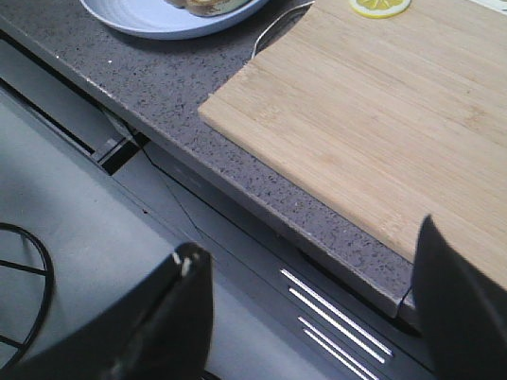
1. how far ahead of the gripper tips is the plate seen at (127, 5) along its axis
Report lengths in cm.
40.7 centimeters from the fingertips.
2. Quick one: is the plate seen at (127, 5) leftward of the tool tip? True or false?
true
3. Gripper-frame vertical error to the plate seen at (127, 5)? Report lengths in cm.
It's 3.7 centimeters up in the gripper's frame.
